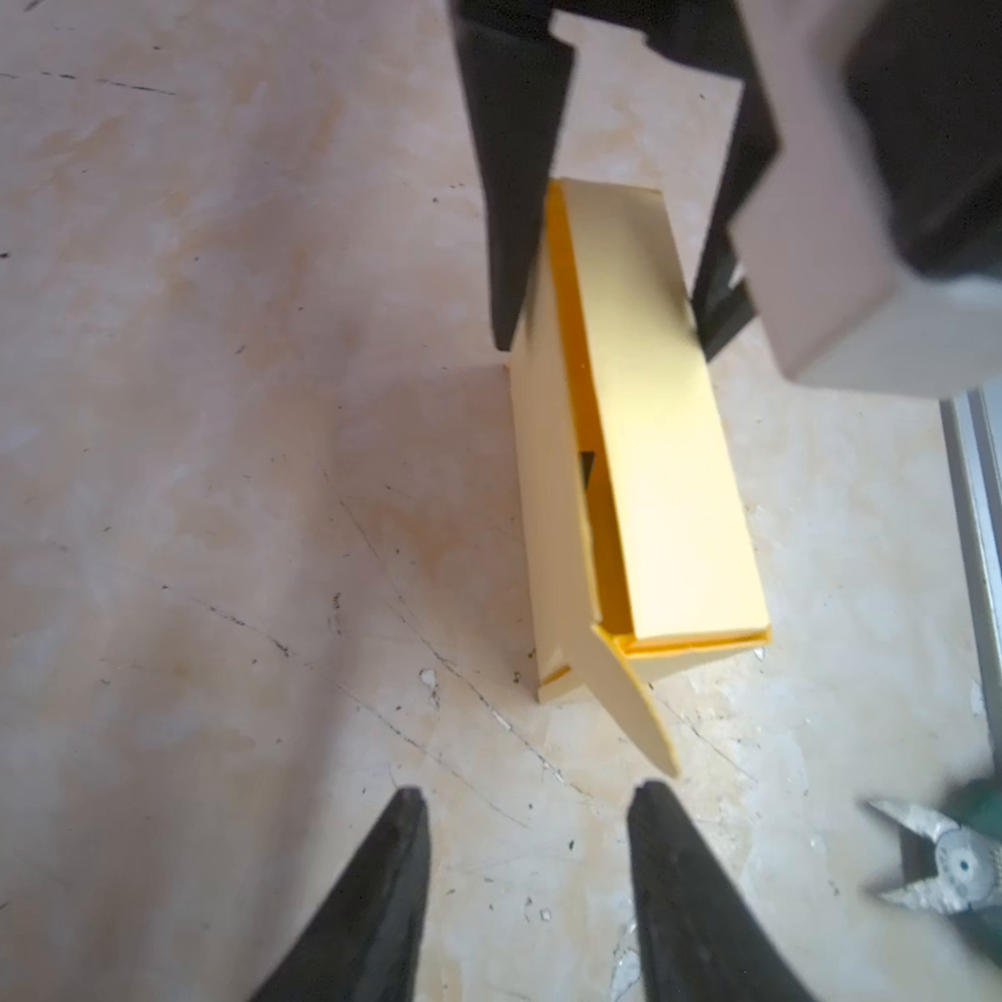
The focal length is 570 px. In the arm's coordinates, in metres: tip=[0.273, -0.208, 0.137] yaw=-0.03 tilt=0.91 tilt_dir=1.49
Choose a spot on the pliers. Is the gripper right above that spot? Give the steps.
Pliers: pixel (1001, 808)
Going straight down, the gripper lands at: (502, 798)
Error right in the image ≈ 0.192 m
Error up in the image ≈ -0.004 m
Image right, in the arm's axes = (cos(yaw), sin(yaw)) = (cos(-0.03), sin(-0.03)) = (1.000, -0.030)
Image up, in the arm's axes = (-sin(yaw), cos(yaw)) = (0.030, 1.000)
Move = error right * image right + error up * image up = 0.192 * (1.000, -0.030) + (-0.004) * (0.030, 1.000) = (0.192, -0.010) m
New position = tip + move = (0.273, -0.208) + (0.192, -0.010) = (0.465, -0.218) m
Length of the move = sqrt(0.192^2 + (-0.010)^2) = 0.192 m
Lined up (within 0.02 m)? 0.192 >= 0.02, so no
